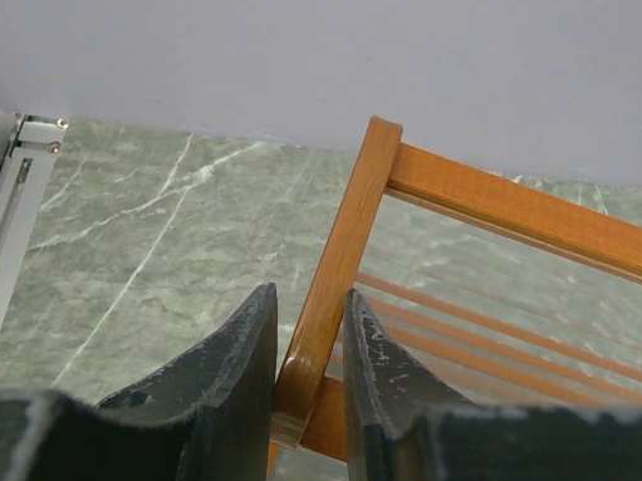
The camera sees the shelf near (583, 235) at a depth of 7.2in.
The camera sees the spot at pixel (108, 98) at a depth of 19.6in.
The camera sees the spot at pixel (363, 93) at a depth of 18.4in.
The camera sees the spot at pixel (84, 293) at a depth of 17.7in.
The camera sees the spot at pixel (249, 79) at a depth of 18.2in.
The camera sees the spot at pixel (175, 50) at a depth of 17.4in.
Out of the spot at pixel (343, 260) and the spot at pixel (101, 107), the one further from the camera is the spot at pixel (101, 107).
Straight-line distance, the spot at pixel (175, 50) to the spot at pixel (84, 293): 8.3in.
